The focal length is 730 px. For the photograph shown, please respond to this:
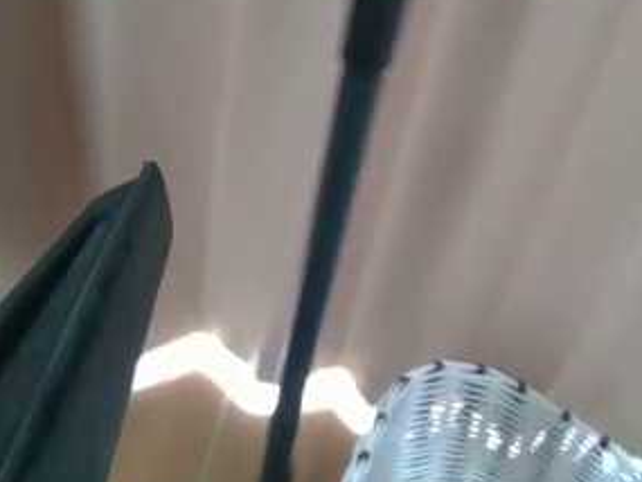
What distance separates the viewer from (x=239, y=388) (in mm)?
993

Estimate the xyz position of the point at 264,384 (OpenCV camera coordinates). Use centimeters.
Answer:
(-7.2, 19.4, 100.2)

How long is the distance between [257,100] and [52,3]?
20.5 centimetres

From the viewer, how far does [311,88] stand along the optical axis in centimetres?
70.7

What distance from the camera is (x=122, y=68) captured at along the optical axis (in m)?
0.73

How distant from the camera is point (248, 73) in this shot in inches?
27.91

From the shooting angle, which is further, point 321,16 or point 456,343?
point 456,343

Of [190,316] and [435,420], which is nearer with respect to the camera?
[435,420]

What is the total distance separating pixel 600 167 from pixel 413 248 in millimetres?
224

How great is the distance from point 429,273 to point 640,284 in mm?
242

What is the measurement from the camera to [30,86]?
0.77m

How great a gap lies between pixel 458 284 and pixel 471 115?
0.784ft

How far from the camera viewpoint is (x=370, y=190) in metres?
0.78

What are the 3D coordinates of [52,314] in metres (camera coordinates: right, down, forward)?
(-0.043, 0.012, 0.124)

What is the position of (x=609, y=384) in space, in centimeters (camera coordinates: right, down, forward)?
(38.1, 18.9, 93.1)

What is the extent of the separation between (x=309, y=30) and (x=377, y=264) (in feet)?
0.98

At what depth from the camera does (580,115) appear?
0.67 m

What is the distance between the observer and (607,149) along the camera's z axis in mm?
693

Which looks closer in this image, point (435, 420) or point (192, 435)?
point (435, 420)

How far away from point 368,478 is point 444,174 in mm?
345

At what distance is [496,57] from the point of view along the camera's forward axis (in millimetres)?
645
